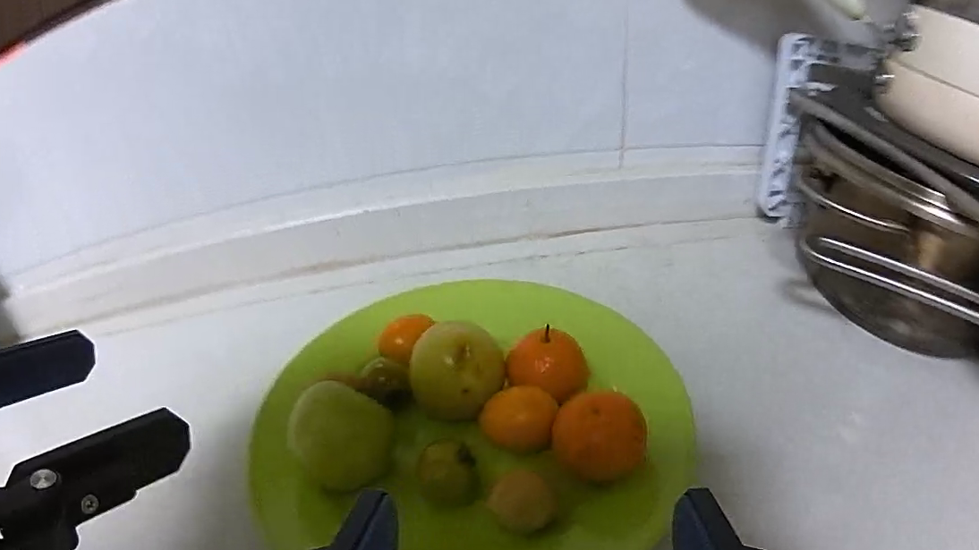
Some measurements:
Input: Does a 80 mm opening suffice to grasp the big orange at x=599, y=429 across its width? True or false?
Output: true
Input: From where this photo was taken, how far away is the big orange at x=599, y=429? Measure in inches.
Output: The depth is 8.9 in.
